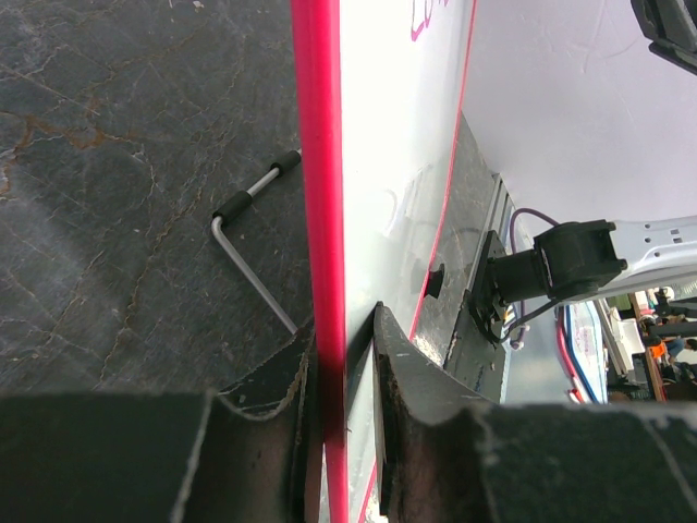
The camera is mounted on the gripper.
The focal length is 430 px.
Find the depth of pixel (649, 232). roughly 45.7 cm
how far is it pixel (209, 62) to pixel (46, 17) roughly 9.0 cm
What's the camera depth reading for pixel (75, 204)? roughly 17.8 cm
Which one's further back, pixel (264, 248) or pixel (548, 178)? pixel (548, 178)
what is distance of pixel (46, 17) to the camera roughly 19.0 cm
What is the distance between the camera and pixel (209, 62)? roughly 26.5 cm
